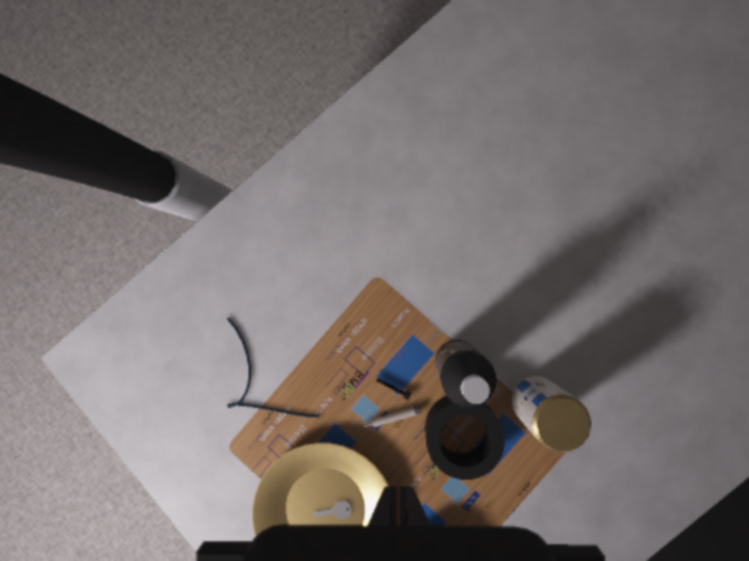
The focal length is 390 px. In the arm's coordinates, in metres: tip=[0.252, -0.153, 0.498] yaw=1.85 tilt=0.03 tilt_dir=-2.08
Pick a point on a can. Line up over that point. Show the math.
Can: at (551, 413)
Where the gripper would land: (404, 341)
Offset right in the picture: about 0.187 m
Offset up in the picture: about -0.073 m
Picture right, in the arm's axes = (cos(yaw), sin(yaw)) = (cos(1.85), sin(1.85)) = (-0.276, 0.961)
Picture up, in the arm's axes = (-sin(yaw), cos(yaw)) = (-0.961, -0.276)
Move = offset right * picture right + offset up * picture up = 0.187 * (-0.276, 0.961) + (-0.073) * (-0.961, -0.276) = (0.019, 0.200) m
Target = tip + move = (0.252, -0.153) + (0.019, 0.200) = (0.271, 0.047) m
Length of the move = sqrt(0.019^2 + 0.200^2) = 0.201 m
Lined up before the move (within 0.02 m)? 0.201 >= 0.02, so no
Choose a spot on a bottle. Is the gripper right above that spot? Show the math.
Bottle: at (465, 373)
Where the gripper would land: (404, 341)
Offset right in the picture: about 0.073 m
Offset up in the picture: about -0.016 m
Picture right, in the arm's axes = (cos(yaw), sin(yaw)) = (cos(1.85), sin(1.85)) = (-0.276, 0.961)
Picture up, in the arm's axes = (-sin(yaw), cos(yaw)) = (-0.961, -0.276)
Move = offset right * picture right + offset up * picture up = 0.073 * (-0.276, 0.961) + (-0.016) * (-0.961, -0.276) = (-0.005, 0.075) m
Target = tip + move = (0.252, -0.153) + (-0.005, 0.075) = (0.247, -0.078) m
Length of the move = sqrt((-0.005)^2 + 0.075^2) = 0.075 m
Lined up (within 0.02 m)? 0.075 >= 0.02, so no
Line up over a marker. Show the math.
Marker: at (394, 416)
Where the gripper would land: (404, 341)
Offset right in the picture: about -0.017 m
Offset up in the picture: about -0.114 m
Picture right, in the arm's axes = (cos(yaw), sin(yaw)) = (cos(1.85), sin(1.85)) = (-0.276, 0.961)
Picture up, in the arm's axes = (-sin(yaw), cos(yaw)) = (-0.961, -0.276)
Move = offset right * picture right + offset up * picture up = -0.017 * (-0.276, 0.961) + (-0.114) * (-0.961, -0.276) = (0.114, 0.015) m
Target = tip + move = (0.252, -0.153) + (0.114, 0.015) = (0.366, -0.138) m
Length of the move = sqrt(0.114^2 + 0.015^2) = 0.115 m
Lined up before the move (within 0.02 m)? 0.115 >= 0.02, so no
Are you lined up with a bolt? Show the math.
Bolt: at (390, 387)
Where the gripper would land: (404, 341)
Offset right in the picture: about -0.022 m
Offset up in the picture: about -0.069 m
Picture right, in the arm's axes = (cos(yaw), sin(yaw)) = (cos(1.85), sin(1.85)) = (-0.276, 0.961)
Picture up, in the arm's axes = (-sin(yaw), cos(yaw)) = (-0.961, -0.276)
Move = offset right * picture right + offset up * picture up = -0.022 * (-0.276, 0.961) + (-0.069) * (-0.961, -0.276) = (0.072, -0.002) m
Target = tip + move = (0.252, -0.153) + (0.072, -0.002) = (0.324, -0.155) m
Length of the move = sqrt(0.072^2 + (-0.002)^2) = 0.072 m
Lined up (within 0.02 m)? 0.072 >= 0.02, so no
